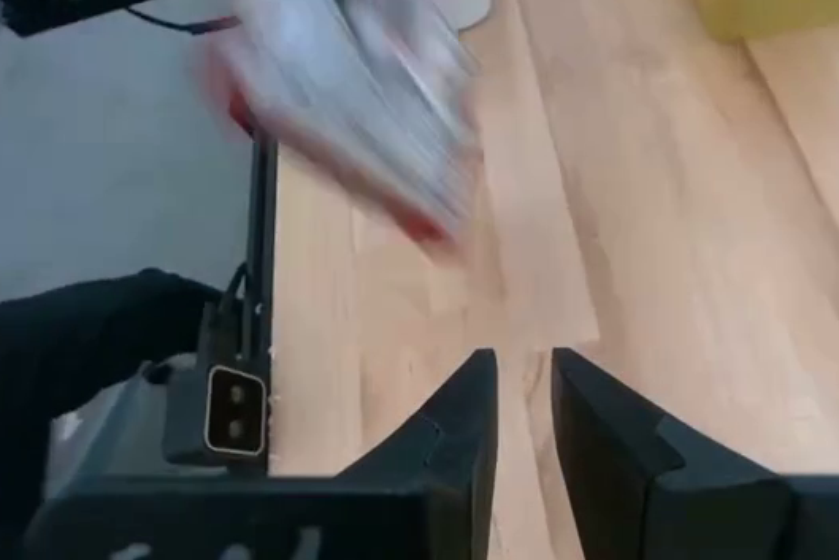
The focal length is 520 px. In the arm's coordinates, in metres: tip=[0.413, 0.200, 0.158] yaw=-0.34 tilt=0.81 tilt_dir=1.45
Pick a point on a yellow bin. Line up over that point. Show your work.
Yellow bin: at (757, 16)
Where the gripper would land: (577, 451)
Gap right in the image ≈ 0.131 m
Gap up in the image ≈ 0.252 m
Image right, in the arm's axes = (cos(yaw), sin(yaw)) = (cos(-0.34), sin(-0.34)) = (0.943, -0.333)
Image up, in the arm's axes = (-sin(yaw), cos(yaw)) = (0.333, 0.943)
Move = gap right · image right + gap up · image up = 0.131 · (0.943, -0.333) + 0.252 · (0.333, 0.943) = (0.207, 0.194) m
New position = tip + move = (0.413, 0.200) + (0.207, 0.194) = (0.620, 0.394) m
Length of the move = √(0.207² + 0.194²) = 0.284 m
Already lined up (within 0.02 m)? 0.284 ≥ 0.02, so no
